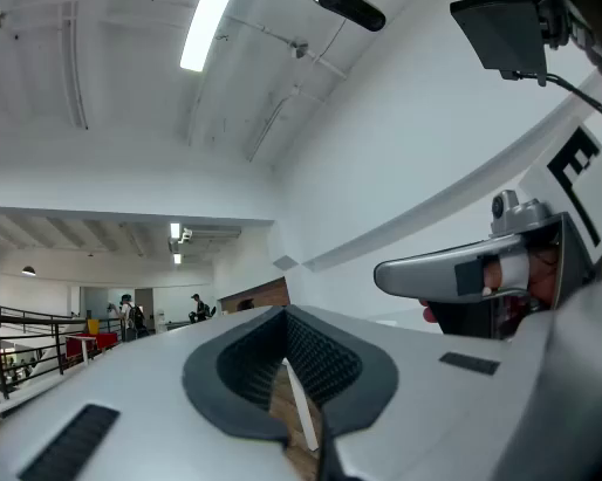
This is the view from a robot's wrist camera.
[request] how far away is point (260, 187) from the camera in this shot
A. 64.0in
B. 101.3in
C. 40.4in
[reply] B. 101.3in
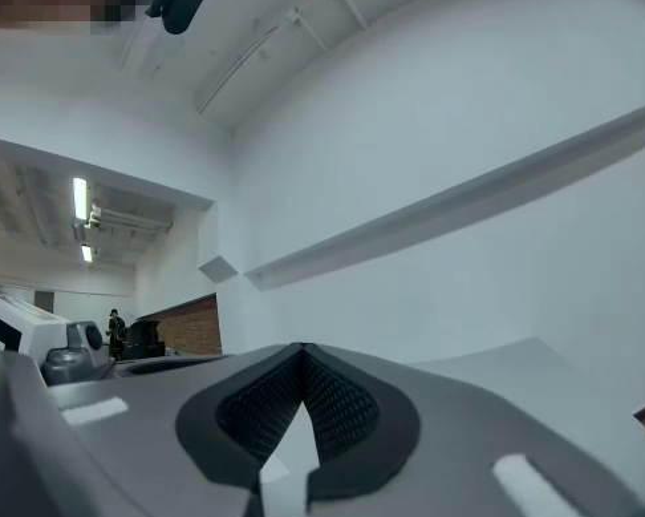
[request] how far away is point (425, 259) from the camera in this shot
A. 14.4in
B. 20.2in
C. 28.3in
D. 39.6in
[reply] D. 39.6in
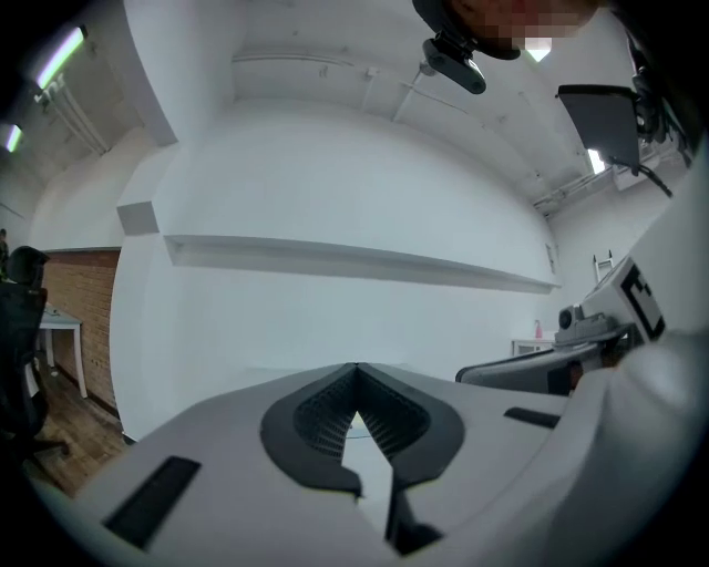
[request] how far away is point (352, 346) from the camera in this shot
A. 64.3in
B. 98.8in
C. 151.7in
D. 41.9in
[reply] D. 41.9in
